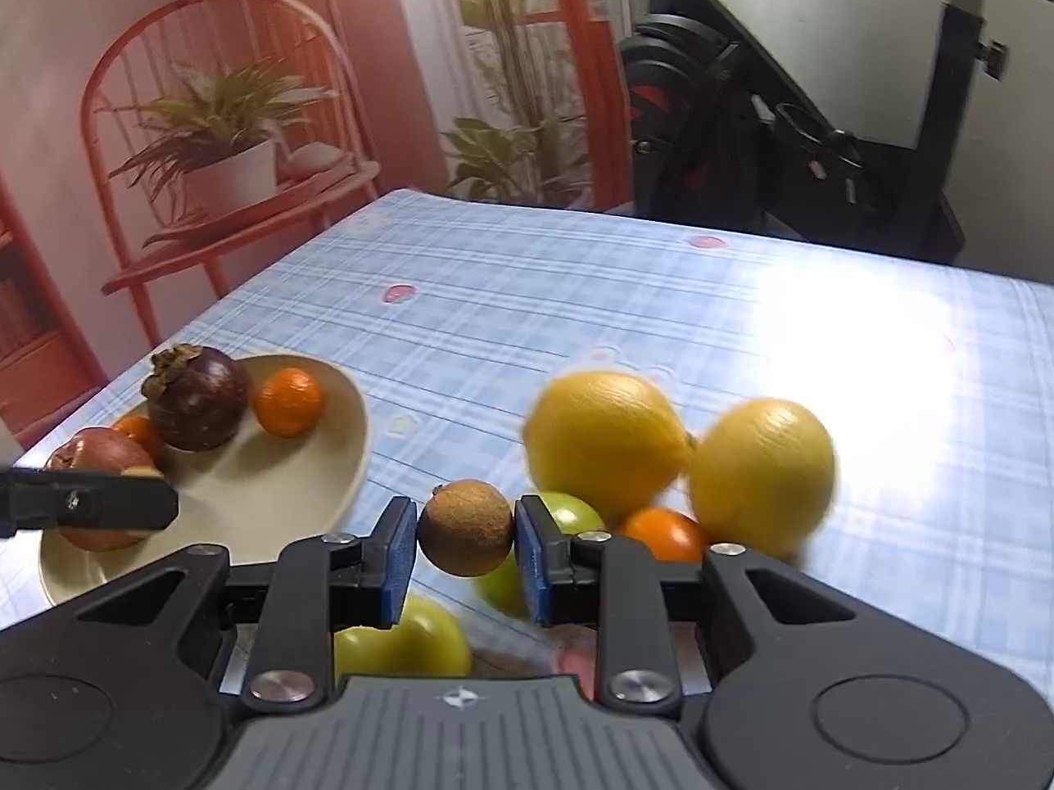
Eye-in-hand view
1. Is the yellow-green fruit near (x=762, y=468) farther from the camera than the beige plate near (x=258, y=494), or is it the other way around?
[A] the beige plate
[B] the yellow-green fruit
A
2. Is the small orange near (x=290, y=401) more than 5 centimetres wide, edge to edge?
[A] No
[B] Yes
A
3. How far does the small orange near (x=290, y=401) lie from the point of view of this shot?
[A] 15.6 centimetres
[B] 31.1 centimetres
B
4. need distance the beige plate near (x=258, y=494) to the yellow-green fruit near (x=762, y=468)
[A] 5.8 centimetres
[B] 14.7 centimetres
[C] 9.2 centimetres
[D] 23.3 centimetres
D
